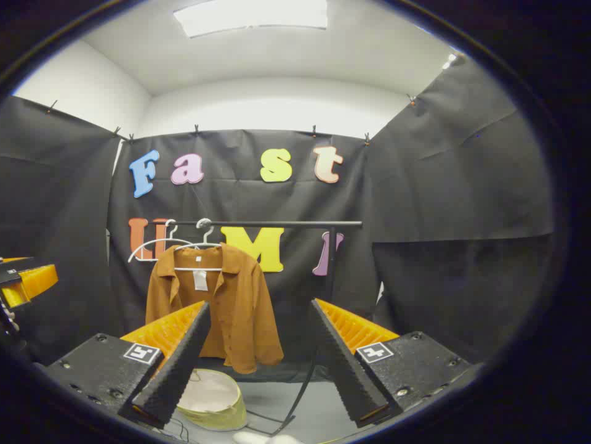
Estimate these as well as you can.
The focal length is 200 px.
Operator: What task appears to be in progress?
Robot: The robot appears to be handling a garment on a clothes rack.
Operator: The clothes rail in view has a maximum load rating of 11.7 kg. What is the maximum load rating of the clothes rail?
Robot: The maximum load rating of the clothes rail is 11.7 kg.
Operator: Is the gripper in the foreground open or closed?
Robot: It is open.
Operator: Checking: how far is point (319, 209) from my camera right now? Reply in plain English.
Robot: Looking through the camera, point (319, 209) is about 1156 mm away.
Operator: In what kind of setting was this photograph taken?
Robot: An indoor area enclosed by black fabric curtains.
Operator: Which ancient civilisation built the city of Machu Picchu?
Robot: Machu Picchu was built by the Inca civilisation.
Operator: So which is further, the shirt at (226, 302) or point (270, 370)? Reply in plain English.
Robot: Of the shirt at (226, 302) and point (270, 370), the one farther from the camera is point (270, 370).
